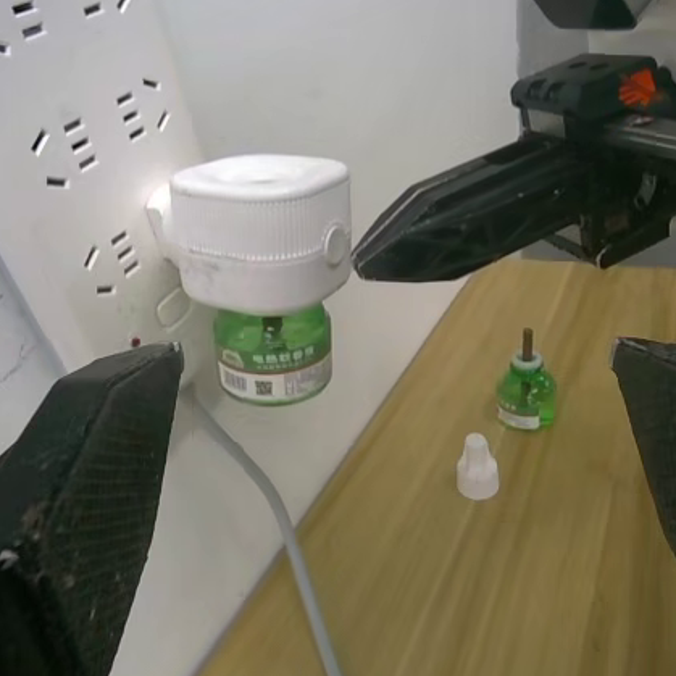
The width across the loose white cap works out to 2.6 cm.
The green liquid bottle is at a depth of 22.0 cm.
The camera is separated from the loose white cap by 41.1 cm.
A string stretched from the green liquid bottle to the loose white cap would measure 23.9 cm.
